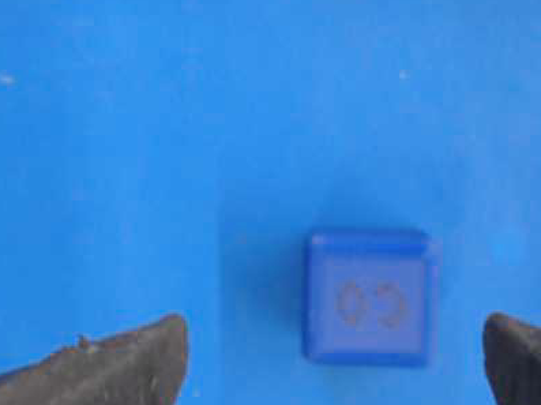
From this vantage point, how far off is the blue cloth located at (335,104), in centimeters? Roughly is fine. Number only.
30

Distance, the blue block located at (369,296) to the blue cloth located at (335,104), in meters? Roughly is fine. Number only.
0.08

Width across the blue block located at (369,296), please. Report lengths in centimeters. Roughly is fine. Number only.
4

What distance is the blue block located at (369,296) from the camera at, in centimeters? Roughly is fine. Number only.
27

